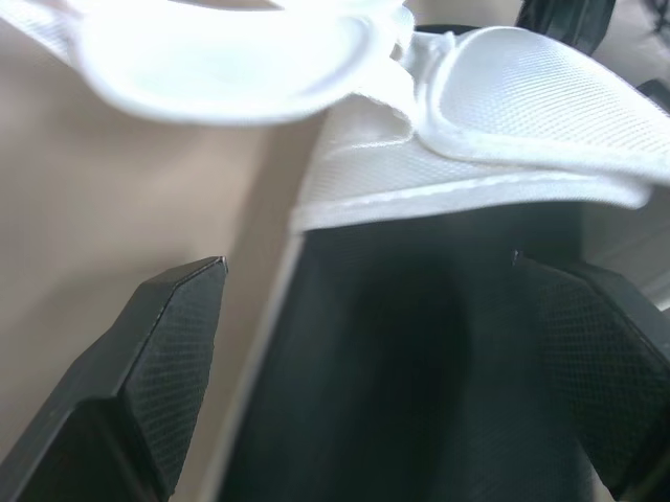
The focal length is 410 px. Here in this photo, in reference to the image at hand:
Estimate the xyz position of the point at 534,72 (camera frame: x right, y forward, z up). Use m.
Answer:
(0.054, 0.113, 0.049)

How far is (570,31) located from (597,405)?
0.540 feet

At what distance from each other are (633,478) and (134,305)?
8.4 centimetres

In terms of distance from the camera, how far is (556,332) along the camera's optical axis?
3.20 inches

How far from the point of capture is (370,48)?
93 millimetres

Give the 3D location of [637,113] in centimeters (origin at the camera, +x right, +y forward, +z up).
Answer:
(7.3, 10.0, 3.3)

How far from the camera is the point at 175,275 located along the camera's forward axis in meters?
0.081

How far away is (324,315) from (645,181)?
0.080m

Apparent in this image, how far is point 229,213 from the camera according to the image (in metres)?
0.138

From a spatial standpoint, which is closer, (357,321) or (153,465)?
(153,465)

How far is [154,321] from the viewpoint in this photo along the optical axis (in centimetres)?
6.5

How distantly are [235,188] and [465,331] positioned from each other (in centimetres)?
9.0

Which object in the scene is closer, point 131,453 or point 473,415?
point 131,453

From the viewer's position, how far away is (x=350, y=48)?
0.093m

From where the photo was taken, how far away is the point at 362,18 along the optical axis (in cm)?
9.7

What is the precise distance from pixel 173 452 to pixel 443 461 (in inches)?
2.17

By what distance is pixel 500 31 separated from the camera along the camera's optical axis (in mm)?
131

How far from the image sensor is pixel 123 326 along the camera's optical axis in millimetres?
65

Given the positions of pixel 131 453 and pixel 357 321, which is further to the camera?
pixel 357 321

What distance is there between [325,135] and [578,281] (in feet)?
0.228

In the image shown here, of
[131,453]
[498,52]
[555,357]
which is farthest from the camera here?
[498,52]

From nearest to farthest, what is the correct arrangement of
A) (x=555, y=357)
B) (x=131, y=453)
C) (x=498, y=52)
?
(x=131, y=453), (x=555, y=357), (x=498, y=52)

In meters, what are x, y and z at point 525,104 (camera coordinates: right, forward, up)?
(0.047, 0.103, 0.037)
